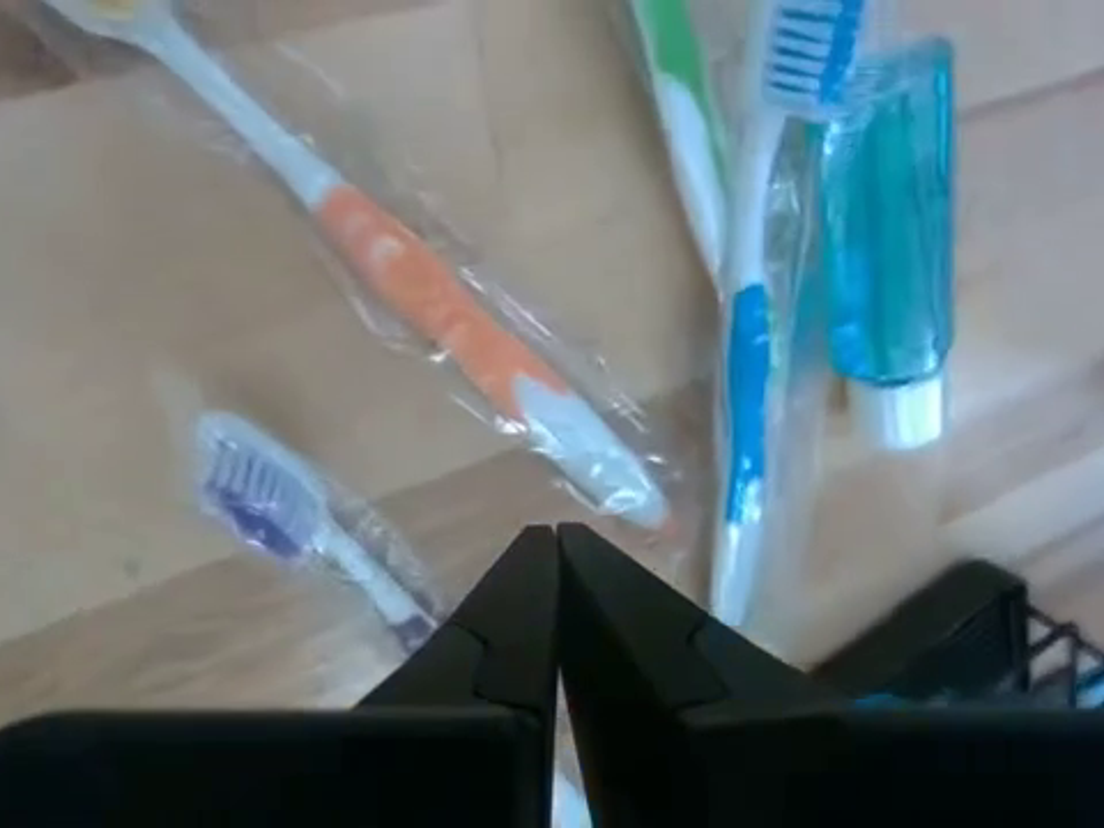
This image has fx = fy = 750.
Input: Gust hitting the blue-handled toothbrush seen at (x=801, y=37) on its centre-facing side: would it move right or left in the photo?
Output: right
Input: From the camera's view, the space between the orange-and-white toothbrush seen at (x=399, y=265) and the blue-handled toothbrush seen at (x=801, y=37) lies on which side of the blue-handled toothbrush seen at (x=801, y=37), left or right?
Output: left
